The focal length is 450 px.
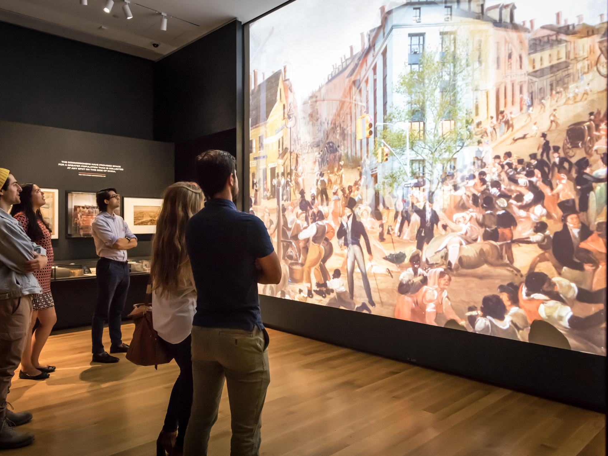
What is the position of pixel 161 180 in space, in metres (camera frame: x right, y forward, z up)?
(-2.37, 7.39, 0.79)

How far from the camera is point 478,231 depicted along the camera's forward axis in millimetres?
3989

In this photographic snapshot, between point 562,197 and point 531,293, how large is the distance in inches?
31.4

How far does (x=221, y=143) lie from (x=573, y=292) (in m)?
5.13

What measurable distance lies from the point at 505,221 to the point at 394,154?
4.25 ft

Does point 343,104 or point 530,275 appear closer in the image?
point 530,275

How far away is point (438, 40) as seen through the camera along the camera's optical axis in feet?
13.9

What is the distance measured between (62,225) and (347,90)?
14.4ft

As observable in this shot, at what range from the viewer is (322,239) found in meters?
5.44

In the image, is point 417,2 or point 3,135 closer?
point 417,2

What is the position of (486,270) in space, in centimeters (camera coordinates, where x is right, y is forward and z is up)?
(159, 395, -37)

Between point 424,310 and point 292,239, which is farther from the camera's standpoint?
point 292,239

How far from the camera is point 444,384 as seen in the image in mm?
3969

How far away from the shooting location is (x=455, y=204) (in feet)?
13.5

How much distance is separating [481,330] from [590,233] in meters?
1.20

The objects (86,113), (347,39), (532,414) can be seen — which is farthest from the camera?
(86,113)

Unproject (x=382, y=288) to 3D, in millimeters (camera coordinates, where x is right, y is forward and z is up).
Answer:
(824, 4777, -636)

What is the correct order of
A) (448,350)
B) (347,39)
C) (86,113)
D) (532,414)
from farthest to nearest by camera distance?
(86,113) → (347,39) → (448,350) → (532,414)

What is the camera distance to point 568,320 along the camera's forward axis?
3.53m

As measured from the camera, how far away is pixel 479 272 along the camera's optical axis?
4.00 m

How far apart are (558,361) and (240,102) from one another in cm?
504

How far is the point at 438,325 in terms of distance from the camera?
14.2 feet

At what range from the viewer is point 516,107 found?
12.4 feet
